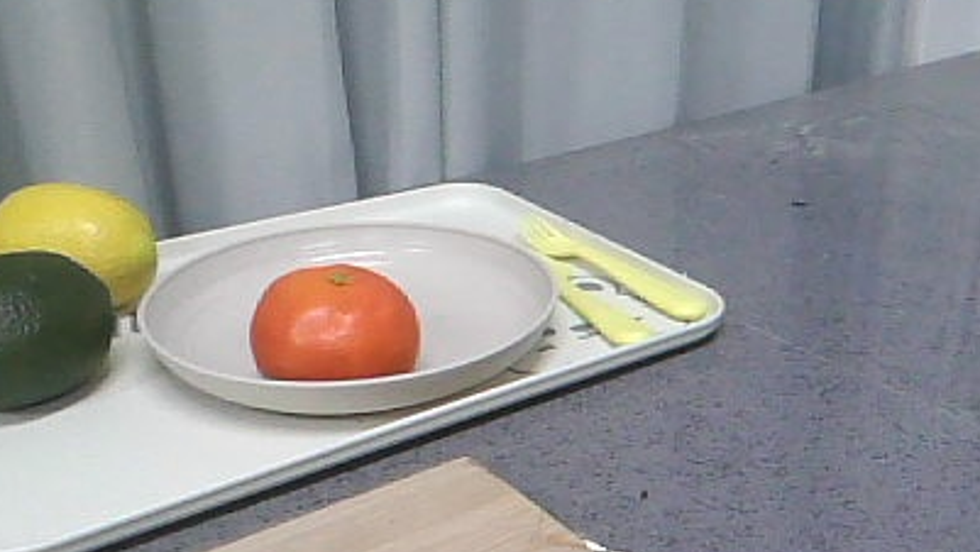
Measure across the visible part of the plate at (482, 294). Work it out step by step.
Physical span ≈ 19.3 cm
Edges: (147, 340), (556, 297)
Apparent span = √((556 - 147)² + (340 - 297)²) = 411 px
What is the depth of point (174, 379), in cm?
56.5
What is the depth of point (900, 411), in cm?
55.9
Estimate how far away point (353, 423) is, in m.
0.529
